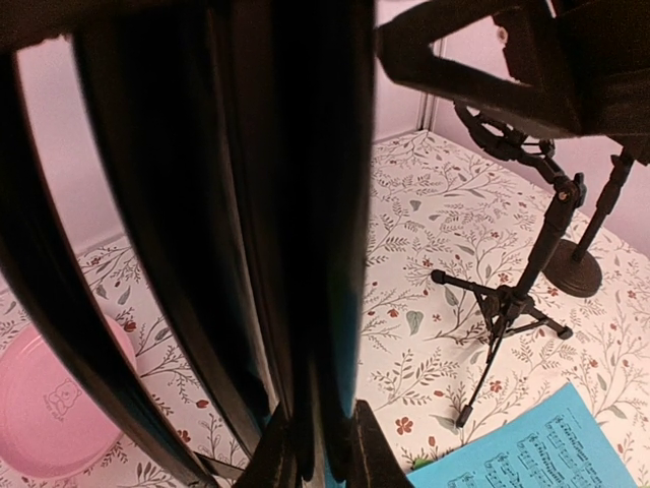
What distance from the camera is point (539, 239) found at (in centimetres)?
24.4

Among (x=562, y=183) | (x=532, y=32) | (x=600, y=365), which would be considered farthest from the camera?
(x=600, y=365)

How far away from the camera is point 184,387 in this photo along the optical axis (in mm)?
295

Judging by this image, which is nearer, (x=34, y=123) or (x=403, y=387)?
(x=403, y=387)

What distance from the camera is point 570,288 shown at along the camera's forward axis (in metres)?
0.378

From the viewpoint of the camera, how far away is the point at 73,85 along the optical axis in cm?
33.9

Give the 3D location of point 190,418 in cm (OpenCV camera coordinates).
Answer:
(-12.0, 16.3, 27.1)

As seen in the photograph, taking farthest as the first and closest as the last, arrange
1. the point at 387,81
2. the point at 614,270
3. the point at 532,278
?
the point at 387,81 > the point at 614,270 > the point at 532,278

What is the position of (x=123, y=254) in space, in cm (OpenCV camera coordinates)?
(-28.0, 2.2, 43.4)

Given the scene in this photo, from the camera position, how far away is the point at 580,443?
0.232 m

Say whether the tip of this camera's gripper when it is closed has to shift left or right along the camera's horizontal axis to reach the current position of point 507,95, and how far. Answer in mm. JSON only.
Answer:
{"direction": "right", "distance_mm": 56}

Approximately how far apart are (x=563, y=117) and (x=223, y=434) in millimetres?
318

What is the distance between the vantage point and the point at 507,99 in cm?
8.9

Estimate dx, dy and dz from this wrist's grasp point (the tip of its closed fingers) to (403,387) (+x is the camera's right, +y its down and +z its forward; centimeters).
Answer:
(7.7, 8.8, 20.7)

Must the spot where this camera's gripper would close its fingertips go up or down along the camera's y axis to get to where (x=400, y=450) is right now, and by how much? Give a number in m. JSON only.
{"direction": "down", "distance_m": 0.128}

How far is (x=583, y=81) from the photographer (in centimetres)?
8.6

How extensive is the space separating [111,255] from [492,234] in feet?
1.833

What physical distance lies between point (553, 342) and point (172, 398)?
16.27 inches

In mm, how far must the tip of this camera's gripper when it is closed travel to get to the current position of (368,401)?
224

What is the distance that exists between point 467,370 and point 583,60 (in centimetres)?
30.5

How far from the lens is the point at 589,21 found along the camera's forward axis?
0.247 ft

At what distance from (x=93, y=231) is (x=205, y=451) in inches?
14.90

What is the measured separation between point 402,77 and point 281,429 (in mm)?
94

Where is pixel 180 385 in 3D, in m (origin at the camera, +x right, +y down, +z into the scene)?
(-0.137, 0.141, 0.296)

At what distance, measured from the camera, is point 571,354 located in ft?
1.027

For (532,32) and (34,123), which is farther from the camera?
(34,123)

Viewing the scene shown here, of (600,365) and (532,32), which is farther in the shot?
(600,365)
